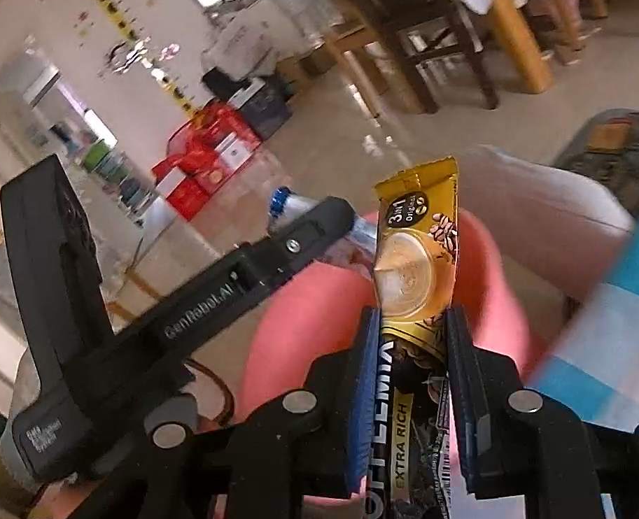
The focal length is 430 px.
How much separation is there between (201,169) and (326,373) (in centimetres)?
292.4

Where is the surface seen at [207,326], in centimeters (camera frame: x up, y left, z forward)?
(-2.1, 3.6, 13.4)

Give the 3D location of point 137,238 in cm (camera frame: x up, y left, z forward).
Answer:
(13.7, 158.8, 349.9)

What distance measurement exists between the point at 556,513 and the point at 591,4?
1.86 m

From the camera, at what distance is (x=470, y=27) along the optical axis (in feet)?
3.78

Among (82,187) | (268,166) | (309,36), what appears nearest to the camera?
(309,36)

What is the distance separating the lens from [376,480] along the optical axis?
85 millimetres

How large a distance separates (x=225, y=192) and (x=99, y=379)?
2817mm

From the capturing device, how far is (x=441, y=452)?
9.1 centimetres

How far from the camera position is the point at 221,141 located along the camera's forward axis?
2.83 metres

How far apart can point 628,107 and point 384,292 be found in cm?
117.0

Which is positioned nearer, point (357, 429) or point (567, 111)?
point (357, 429)

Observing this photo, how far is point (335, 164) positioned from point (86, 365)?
73.79 inches

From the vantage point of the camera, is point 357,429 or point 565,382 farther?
point 565,382

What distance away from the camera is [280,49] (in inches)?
120.00

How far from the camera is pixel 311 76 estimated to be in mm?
3347

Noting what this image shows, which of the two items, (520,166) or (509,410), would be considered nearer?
(509,410)

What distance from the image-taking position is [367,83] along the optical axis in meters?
2.02

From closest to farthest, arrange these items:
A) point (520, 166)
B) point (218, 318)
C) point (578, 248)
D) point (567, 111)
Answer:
point (218, 318) < point (578, 248) < point (520, 166) < point (567, 111)

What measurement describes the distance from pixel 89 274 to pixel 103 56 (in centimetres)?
316.2

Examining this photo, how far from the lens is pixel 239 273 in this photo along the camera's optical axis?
0.14 meters

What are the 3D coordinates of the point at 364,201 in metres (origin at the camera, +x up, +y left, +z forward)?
(0.209, -0.159, 1.529)

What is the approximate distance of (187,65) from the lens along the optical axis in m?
2.87
